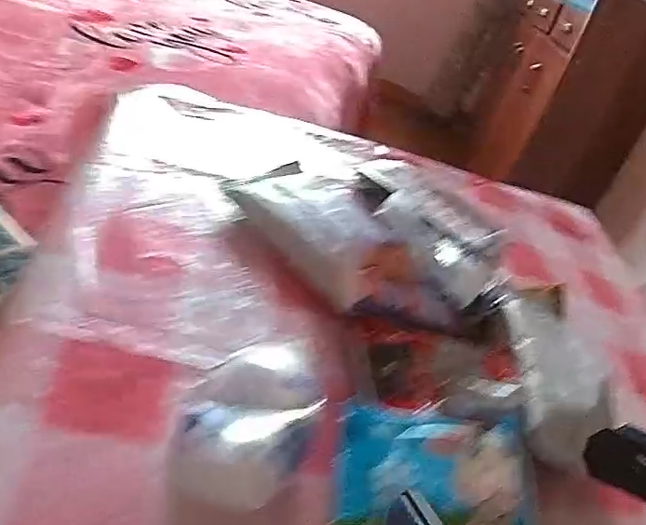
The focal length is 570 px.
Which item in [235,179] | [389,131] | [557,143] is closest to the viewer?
[235,179]

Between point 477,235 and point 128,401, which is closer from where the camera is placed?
point 128,401

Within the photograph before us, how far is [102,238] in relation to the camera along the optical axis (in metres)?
0.335

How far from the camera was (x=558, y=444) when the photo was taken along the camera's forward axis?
0.975 ft

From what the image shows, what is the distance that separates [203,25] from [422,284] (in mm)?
915

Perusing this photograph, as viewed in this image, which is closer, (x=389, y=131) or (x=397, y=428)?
(x=397, y=428)

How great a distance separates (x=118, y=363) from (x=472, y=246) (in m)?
0.282

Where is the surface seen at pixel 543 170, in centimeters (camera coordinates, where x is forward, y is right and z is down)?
(165.7, 68.4, -29.3)

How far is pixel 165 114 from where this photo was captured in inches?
19.38

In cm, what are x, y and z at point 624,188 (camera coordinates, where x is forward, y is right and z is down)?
(152.5, 90.4, -24.5)

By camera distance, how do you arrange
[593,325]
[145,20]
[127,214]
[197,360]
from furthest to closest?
[145,20], [593,325], [127,214], [197,360]

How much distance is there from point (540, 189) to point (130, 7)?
4.136 feet

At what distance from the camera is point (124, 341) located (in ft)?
0.915

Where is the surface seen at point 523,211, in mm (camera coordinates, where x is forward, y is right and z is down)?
(611, 225, -61)

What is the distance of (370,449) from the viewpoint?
258 mm

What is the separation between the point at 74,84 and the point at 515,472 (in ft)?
2.312

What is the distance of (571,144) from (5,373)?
1683mm

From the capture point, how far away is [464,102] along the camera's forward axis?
8.306 feet

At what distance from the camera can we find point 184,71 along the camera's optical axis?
2.680 feet

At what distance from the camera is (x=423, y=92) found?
2690mm

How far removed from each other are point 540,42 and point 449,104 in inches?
33.62

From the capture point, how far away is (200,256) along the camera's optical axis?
35.4 cm

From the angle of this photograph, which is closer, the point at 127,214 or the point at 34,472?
the point at 34,472
